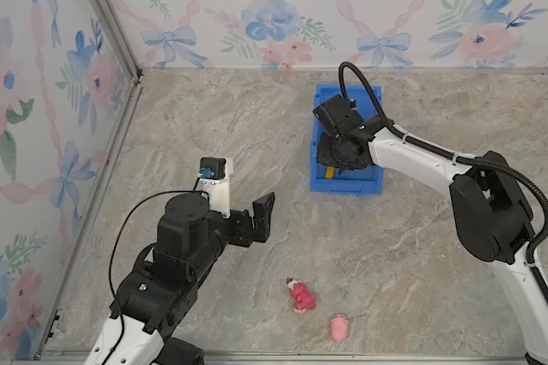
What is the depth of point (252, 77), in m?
1.214
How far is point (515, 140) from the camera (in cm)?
108.4
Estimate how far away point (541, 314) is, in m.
0.629
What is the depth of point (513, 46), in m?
1.201
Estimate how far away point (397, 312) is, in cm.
84.0
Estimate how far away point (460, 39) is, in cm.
118.5
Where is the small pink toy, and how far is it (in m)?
(340, 326), 0.805 m
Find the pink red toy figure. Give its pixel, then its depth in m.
(304, 300), 0.819 m
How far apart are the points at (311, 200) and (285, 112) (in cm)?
25.7
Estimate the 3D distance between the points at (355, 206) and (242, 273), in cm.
27.2
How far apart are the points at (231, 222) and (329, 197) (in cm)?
33.9
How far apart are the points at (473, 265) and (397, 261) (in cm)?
15.2
